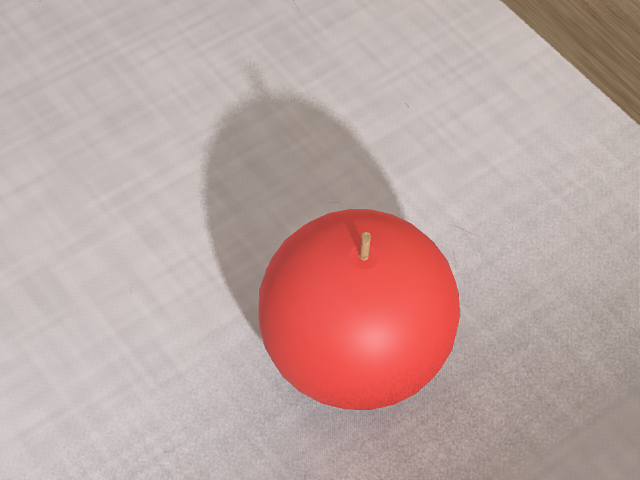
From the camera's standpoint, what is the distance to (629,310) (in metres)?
0.470

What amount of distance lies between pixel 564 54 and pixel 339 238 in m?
0.488

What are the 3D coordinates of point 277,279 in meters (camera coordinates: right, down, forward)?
(-0.012, 0.011, 0.418)

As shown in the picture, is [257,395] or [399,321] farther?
[257,395]

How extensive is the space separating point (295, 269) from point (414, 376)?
4.5 centimetres

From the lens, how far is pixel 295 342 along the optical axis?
1.351 ft

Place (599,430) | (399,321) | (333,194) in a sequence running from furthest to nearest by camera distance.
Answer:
1. (333,194)
2. (599,430)
3. (399,321)

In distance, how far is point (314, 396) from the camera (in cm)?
42.4

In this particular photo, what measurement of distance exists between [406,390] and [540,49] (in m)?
0.169

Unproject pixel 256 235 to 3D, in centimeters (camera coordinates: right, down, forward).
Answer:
(-2.1, -0.1, 48.2)

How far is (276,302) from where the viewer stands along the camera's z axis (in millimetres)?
416

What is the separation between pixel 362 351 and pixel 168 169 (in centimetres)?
12.3

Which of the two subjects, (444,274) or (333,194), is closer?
(444,274)

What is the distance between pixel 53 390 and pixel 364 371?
10.1cm

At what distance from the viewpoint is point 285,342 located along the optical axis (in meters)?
0.414

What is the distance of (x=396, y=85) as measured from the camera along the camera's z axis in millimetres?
521

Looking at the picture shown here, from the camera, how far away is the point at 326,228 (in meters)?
0.421

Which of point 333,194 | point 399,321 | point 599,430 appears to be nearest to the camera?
point 399,321

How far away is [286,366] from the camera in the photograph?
0.420 m

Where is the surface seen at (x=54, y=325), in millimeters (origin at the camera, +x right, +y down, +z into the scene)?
(-83, 27, 459)

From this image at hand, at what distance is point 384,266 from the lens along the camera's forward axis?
16.14 inches

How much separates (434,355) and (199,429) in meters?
0.076

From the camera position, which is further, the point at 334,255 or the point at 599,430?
the point at 599,430
